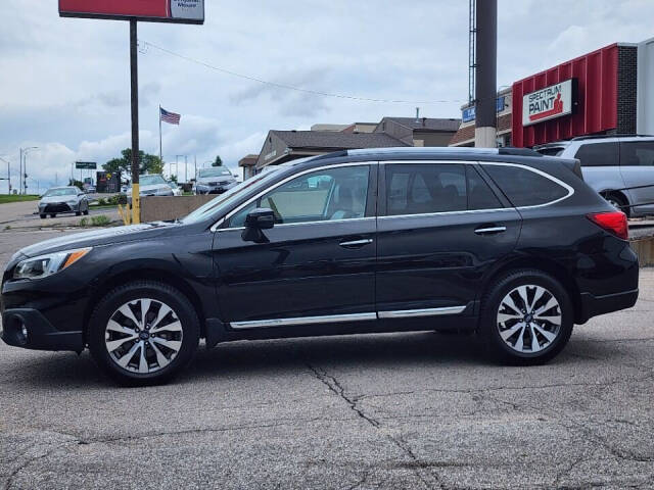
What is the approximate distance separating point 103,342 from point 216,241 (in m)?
1.08

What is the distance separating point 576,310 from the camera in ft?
21.6

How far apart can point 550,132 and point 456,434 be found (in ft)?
93.3

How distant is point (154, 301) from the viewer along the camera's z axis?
580 centimetres

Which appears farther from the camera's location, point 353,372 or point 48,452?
point 353,372

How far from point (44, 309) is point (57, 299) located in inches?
4.7

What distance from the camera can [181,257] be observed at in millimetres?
5887

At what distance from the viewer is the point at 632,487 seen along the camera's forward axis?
12.2 feet

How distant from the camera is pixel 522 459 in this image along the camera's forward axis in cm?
410

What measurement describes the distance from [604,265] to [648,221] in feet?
52.0

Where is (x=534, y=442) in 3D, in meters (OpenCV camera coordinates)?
(1.13, 1.07, 4.38)

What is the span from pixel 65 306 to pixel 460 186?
10.4 feet

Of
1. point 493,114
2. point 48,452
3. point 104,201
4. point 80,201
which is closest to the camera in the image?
point 48,452

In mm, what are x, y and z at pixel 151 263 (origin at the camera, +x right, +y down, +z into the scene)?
(-1264, 136, 5832)

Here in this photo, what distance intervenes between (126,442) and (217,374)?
1859 millimetres

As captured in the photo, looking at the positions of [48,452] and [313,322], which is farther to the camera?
[313,322]

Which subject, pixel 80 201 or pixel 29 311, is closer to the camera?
pixel 29 311

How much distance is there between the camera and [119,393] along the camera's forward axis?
569cm

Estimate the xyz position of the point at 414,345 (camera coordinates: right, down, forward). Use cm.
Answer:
(81, 93, 748)

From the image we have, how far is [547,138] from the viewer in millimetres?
31422

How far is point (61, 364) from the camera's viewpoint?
22.1 feet

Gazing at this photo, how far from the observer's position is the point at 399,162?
6.50m

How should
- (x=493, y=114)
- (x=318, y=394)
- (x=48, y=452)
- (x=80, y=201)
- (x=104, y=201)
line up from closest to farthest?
(x=48, y=452)
(x=318, y=394)
(x=493, y=114)
(x=80, y=201)
(x=104, y=201)
